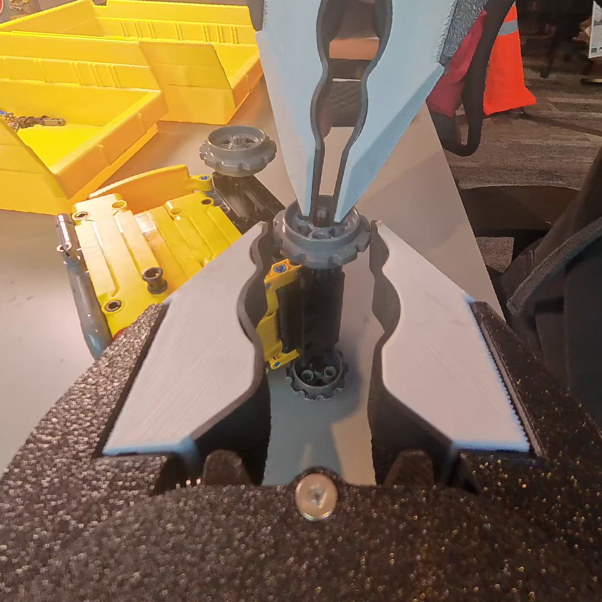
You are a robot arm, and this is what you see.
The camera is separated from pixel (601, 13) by 205.0 centimetres.
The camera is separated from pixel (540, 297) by 22.9 centimetres.
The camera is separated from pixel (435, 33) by 10.7 centimetres.
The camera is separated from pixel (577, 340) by 18.6 centimetres.
